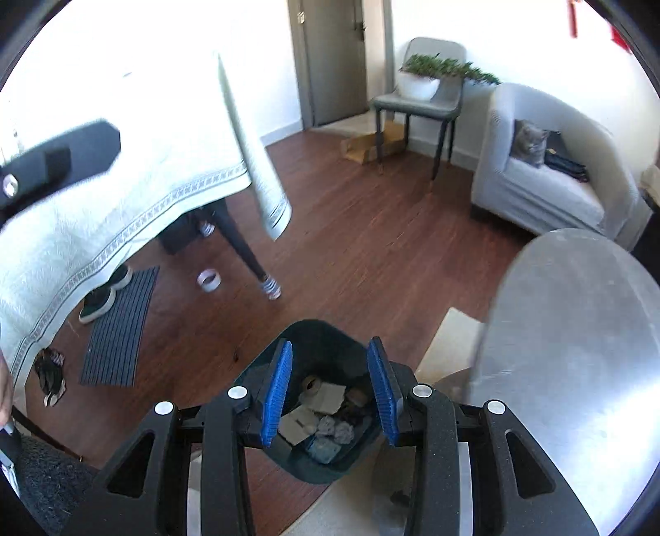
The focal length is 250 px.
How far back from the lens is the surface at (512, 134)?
610 mm, roughly.

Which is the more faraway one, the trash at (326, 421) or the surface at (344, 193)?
Probably the surface at (344, 193).

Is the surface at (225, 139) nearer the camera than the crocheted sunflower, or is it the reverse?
I don't see a crocheted sunflower.

